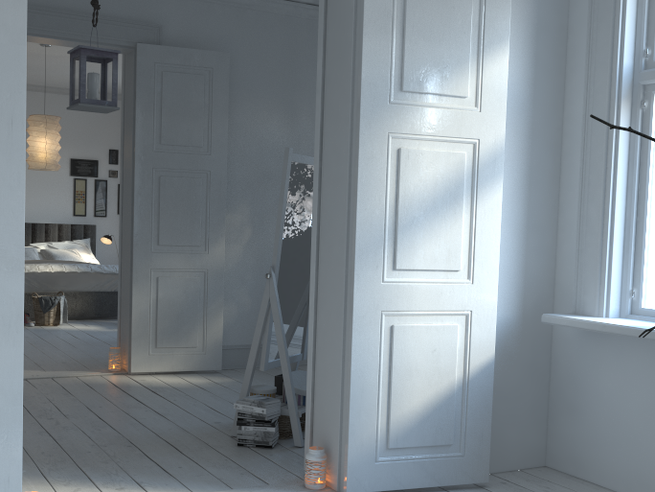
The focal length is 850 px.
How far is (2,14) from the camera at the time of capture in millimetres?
2707

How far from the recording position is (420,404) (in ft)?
11.6

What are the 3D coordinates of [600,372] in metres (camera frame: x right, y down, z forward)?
(1.21, 0.56, 3.76)

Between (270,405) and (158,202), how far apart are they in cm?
239

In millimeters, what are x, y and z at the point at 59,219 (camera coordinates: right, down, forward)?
(-3564, -355, 11281)

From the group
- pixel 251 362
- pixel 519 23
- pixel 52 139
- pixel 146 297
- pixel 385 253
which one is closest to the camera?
pixel 385 253

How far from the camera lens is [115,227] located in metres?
11.7

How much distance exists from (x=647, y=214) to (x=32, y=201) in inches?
359

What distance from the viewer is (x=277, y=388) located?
4629 millimetres

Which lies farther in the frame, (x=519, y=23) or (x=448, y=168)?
(x=519, y=23)

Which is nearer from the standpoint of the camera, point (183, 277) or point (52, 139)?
point (183, 277)

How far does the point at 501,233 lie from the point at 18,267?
2.10 meters

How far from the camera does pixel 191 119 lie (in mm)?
6137

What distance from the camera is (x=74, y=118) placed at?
37.2 feet

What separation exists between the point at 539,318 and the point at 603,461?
0.70 metres

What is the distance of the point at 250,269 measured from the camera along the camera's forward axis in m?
6.55

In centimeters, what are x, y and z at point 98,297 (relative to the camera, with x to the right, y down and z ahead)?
(-255, 58, 937)

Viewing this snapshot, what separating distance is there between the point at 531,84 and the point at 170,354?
3.40 m

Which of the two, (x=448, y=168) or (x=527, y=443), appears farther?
(x=527, y=443)

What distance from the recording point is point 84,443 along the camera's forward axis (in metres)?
4.12

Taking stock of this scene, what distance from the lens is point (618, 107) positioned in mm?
3672

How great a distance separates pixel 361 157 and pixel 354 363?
82 centimetres

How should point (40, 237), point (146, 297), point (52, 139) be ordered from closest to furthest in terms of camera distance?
1. point (146, 297)
2. point (52, 139)
3. point (40, 237)
